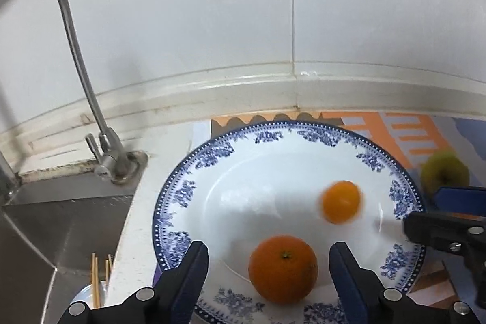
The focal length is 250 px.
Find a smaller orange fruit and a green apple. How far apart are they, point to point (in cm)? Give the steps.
Smaller orange fruit: pixel (341, 201), depth ≈ 17.4 cm
Green apple: pixel (444, 169), depth ≈ 16.9 cm
Gap across the image ≈ 9.6 cm
Depth gap = 17.4 - 16.9 = 0.5 cm
Straight-line distance = √(gap across the image² + depth gap²) = √(9.6² + 0.5²) = 9.6 cm
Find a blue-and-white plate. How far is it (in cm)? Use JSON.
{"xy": [401, 191], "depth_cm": 19.1}
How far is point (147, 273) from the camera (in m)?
0.160
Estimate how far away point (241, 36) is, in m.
0.258
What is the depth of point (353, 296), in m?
0.084
